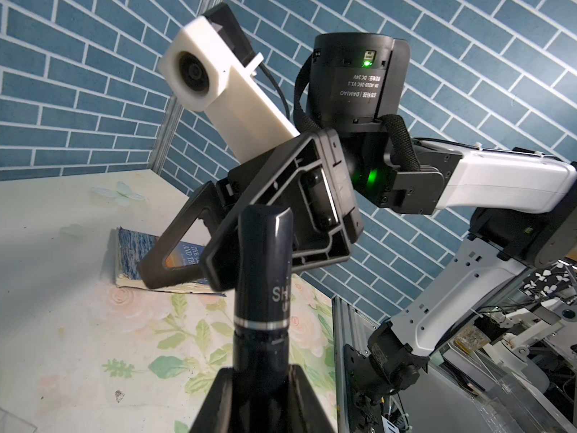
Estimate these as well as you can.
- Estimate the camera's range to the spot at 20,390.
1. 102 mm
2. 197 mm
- 2
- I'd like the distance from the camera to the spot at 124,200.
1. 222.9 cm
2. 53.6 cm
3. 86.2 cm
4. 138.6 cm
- 2
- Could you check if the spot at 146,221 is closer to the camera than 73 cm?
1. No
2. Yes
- 2
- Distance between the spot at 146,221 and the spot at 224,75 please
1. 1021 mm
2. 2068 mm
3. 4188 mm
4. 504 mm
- 4
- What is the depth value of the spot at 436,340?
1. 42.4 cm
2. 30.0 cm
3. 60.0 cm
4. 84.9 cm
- 1
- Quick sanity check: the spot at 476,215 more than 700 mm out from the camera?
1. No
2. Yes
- 1
